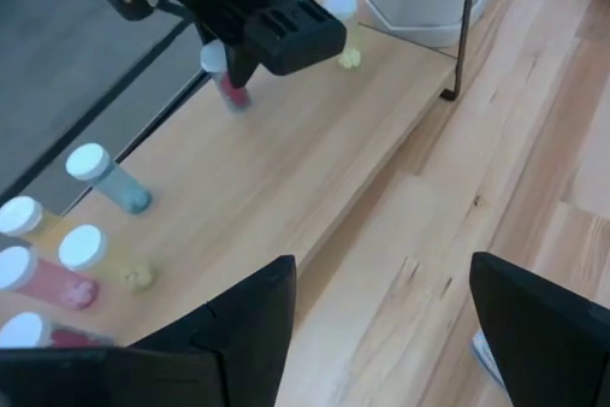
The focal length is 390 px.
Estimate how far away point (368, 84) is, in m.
0.344
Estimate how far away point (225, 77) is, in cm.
30.9
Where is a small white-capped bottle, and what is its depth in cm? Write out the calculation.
Location: (90, 165)
Opposite edges: (75, 149), (139, 212)
Apparent size = sqrt((139 - 75)**2 + (212 - 149)**2) = 90 px
Actual size ~ 6.5 cm
Depth = focal length * actual size / apparent size = 390 * 6.5 / 90 = 28.2 cm
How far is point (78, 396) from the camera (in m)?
0.037
